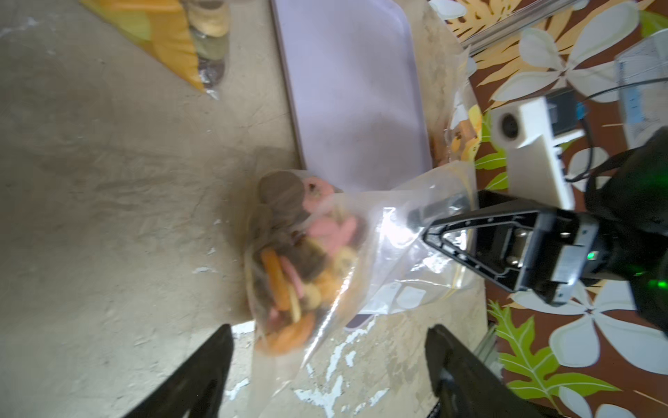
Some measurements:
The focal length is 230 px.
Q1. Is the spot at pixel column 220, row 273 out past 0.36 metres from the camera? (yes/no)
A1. No

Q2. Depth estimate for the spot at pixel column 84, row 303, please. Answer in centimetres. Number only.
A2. 12.5

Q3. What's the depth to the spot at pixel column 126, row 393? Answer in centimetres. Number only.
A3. 13.4

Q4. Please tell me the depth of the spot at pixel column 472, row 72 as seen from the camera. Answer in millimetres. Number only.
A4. 687

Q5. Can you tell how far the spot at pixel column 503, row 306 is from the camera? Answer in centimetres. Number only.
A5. 63.3

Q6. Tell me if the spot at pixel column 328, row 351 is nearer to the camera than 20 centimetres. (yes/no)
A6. No

